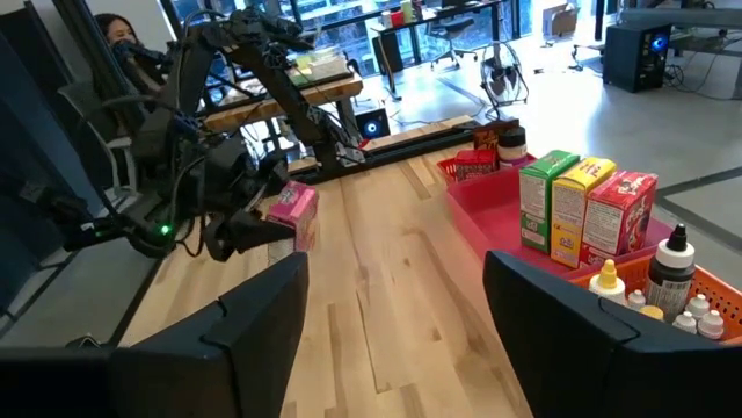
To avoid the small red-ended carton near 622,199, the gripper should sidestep left.
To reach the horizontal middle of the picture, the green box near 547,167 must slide left.
